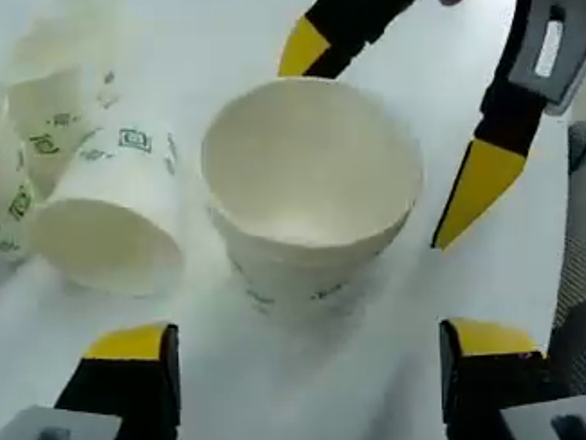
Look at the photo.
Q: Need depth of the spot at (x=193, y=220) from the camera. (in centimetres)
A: 21.4
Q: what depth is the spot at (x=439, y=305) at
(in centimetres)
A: 19.6
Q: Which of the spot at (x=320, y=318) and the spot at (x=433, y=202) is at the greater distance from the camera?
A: spot at (x=433, y=202)
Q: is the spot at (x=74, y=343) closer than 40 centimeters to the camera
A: yes
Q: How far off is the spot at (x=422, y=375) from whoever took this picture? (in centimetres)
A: 17.3
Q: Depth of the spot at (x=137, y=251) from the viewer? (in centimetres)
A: 15.9
